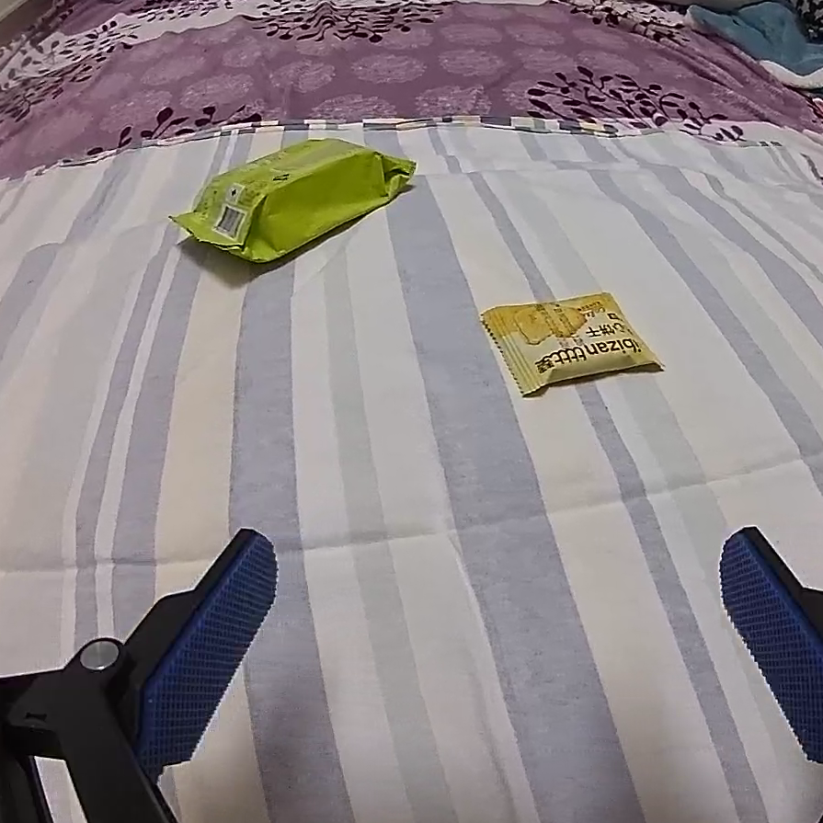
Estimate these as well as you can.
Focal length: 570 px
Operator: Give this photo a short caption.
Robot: Two wrapped packets lie on a striped cloth in front of an open gripper.
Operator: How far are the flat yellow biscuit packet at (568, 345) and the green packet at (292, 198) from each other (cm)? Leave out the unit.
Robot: 17.7
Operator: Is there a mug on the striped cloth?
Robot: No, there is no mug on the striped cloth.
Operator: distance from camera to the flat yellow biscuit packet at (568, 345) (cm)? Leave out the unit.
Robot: 25.2
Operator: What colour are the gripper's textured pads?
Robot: Blue
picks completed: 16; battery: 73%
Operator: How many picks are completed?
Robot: 16 picks have been completed.
